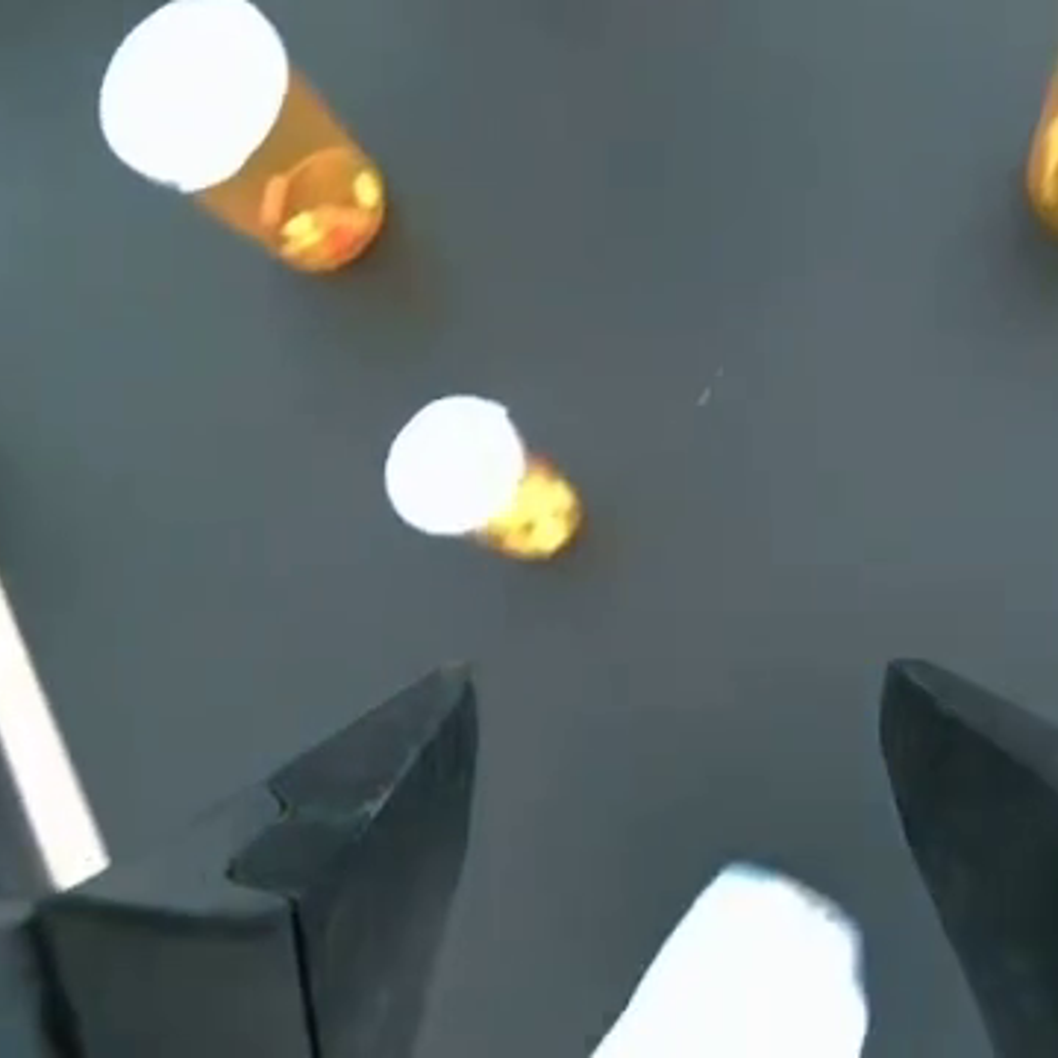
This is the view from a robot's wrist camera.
Checking: how far is the white cap near 454,459 from my camera right now, in cm? Leave out the unit. Answer: 19.4
the white cap near 454,459 how wide
(Unit: cm) Leave out the unit. Answer: 2.9
